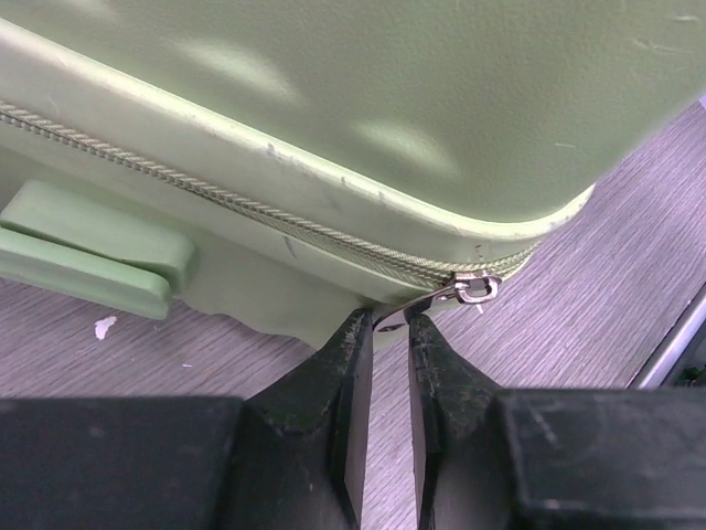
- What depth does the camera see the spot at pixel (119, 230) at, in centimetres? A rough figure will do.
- Looks like 13 cm.
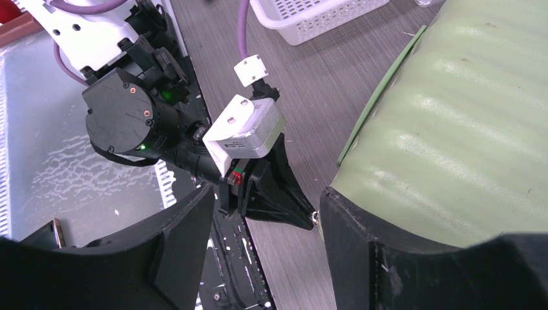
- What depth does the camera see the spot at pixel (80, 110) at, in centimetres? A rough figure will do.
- Looks like 60 cm.
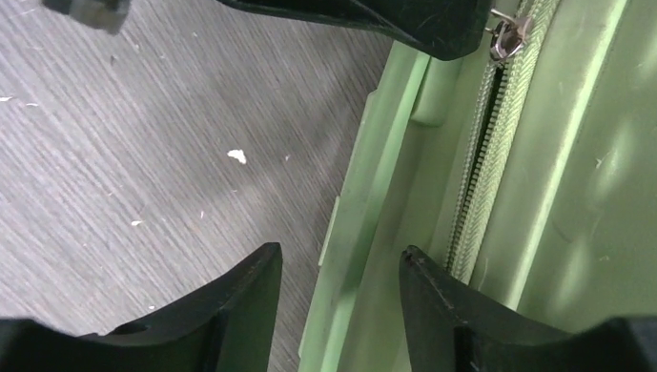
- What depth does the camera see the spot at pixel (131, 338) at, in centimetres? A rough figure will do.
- Looks like 7 cm.
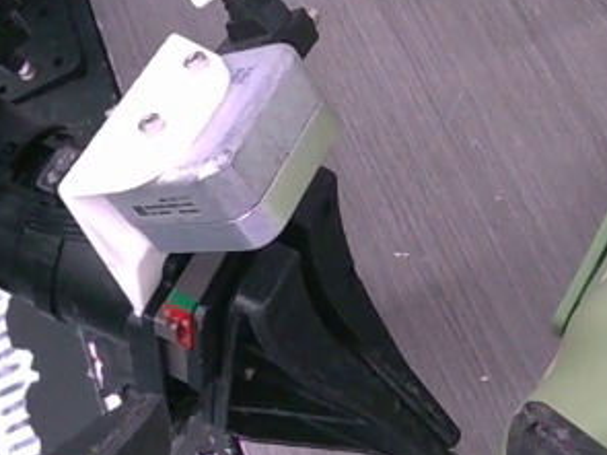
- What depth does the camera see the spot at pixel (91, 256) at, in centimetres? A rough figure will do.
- Looks like 26 cm.
